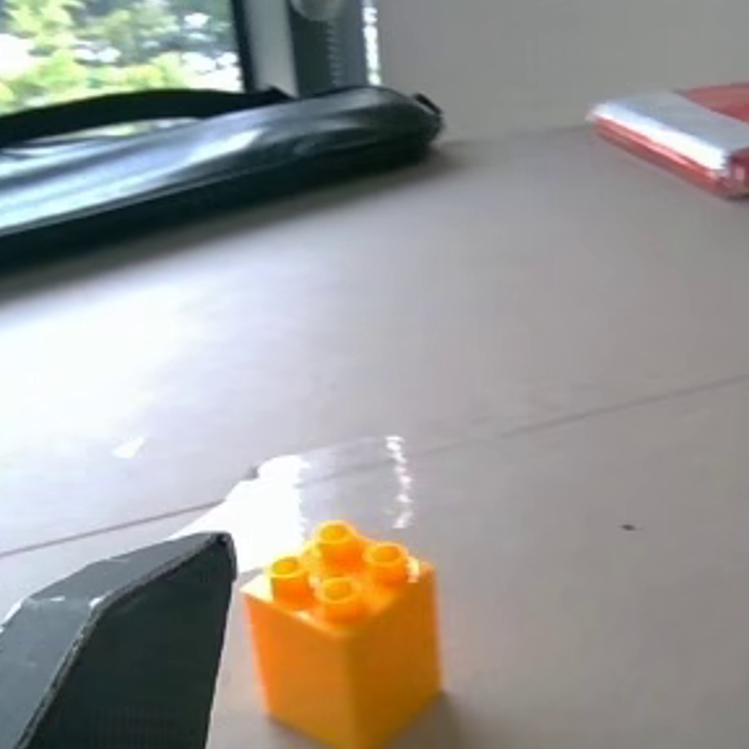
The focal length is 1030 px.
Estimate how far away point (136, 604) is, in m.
0.080
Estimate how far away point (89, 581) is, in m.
0.082
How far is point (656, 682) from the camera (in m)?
0.245
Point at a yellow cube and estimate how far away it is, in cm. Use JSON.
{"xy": [341, 615], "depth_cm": 21.2}
